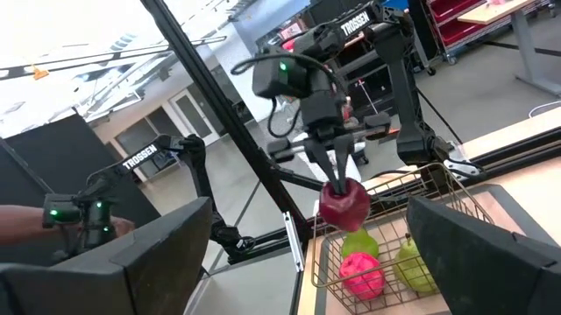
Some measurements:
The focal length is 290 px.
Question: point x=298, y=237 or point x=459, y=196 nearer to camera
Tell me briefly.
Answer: Looks like point x=459, y=196.

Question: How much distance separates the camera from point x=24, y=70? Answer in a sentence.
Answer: The depth is 234.1 centimeters.

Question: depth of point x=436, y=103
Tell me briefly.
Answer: About 301.4 centimeters.

